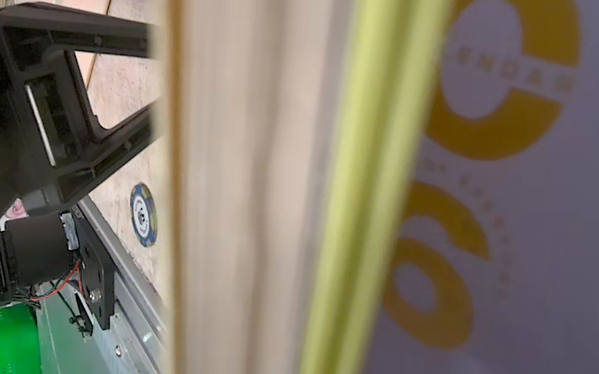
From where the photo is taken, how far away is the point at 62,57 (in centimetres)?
16.8

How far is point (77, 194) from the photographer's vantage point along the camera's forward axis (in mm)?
173

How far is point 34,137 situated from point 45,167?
0.010 m

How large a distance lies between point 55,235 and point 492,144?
0.444 meters

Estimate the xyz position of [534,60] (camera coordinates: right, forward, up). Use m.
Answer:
(0.046, 0.113, 0.024)

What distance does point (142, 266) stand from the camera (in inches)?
14.13

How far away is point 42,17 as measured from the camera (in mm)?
156

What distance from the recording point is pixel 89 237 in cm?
44.6

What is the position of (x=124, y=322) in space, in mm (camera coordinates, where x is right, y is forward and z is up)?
(-152, 418, -108)

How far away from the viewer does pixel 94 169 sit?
176mm

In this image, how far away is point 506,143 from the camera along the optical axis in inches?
4.76

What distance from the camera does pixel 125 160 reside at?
0.182 meters

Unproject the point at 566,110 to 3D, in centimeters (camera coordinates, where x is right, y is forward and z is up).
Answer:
(5.1, 11.0, 1.4)

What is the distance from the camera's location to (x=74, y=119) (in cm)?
17.5
